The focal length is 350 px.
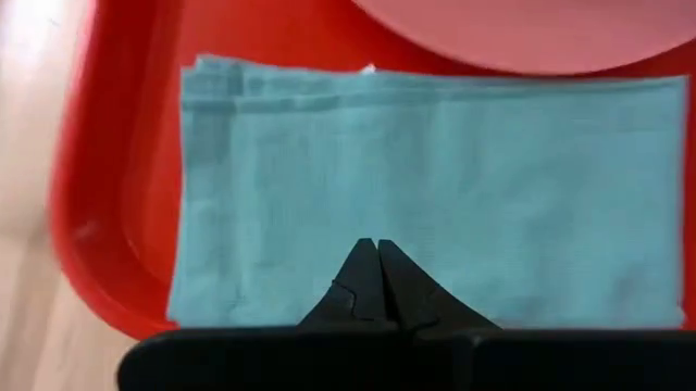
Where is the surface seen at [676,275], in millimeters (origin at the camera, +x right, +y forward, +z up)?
(152, 162, -36)

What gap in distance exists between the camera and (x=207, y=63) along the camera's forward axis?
0.167 metres

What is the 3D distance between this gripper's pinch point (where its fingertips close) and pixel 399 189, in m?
0.061

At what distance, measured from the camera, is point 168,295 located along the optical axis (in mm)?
172

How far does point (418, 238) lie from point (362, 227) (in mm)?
26

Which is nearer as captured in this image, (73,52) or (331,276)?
(331,276)

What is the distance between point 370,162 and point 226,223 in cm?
7.3

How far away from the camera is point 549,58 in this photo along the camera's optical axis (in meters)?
0.156

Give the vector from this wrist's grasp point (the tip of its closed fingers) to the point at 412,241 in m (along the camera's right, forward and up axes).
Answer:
(0.019, 0.054, -0.001)

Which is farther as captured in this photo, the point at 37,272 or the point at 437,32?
the point at 37,272

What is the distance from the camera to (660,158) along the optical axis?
0.161 m

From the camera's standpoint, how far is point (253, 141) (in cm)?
16.7

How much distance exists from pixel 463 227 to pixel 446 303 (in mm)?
103

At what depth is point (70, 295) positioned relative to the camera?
179 millimetres

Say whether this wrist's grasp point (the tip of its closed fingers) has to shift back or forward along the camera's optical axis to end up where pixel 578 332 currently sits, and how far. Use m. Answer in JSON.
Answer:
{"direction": "back", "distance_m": 0.073}

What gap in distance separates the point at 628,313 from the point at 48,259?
287 millimetres

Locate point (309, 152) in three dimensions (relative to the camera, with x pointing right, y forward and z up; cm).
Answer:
(-1.9, 16.7, 2.2)

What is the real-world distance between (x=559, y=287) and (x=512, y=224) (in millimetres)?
36

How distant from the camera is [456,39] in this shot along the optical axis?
6.24 inches

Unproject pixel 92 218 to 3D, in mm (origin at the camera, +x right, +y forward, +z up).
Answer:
(-124, 168, -10)

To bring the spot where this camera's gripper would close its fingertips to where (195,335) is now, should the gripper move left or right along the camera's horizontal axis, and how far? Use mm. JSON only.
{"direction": "left", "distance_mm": 26}

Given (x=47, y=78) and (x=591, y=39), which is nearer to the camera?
(x=591, y=39)

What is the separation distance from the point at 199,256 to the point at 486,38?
6.52 inches

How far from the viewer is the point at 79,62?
0.527 ft

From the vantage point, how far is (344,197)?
165 mm
